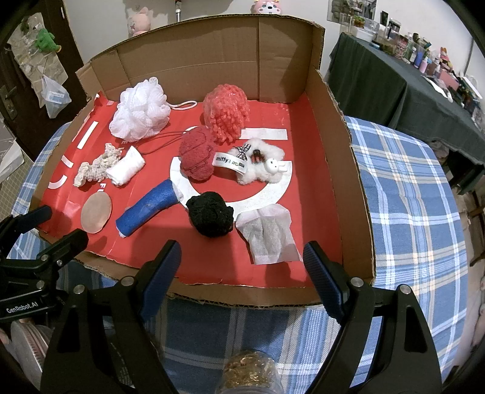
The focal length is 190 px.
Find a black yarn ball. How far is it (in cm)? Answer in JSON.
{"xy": [209, 214], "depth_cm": 14.6}
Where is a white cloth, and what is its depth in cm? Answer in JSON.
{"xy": [132, 163], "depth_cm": 19.3}
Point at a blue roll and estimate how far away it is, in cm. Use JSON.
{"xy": [165, 195], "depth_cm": 16.8}
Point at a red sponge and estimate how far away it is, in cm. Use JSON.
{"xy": [197, 147], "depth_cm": 17.8}
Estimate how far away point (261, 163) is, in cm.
18.5
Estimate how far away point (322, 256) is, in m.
0.088
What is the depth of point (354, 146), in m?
0.217
